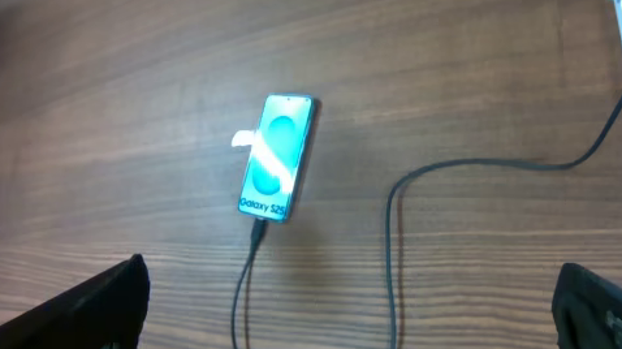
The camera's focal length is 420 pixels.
What's the left-right separation from the fingertips to the phone? Roughly is fine.

left by 8 cm

How far ahead of your fingertips is the phone, counting only the way the gripper faces? Roughly is fine.

37 cm

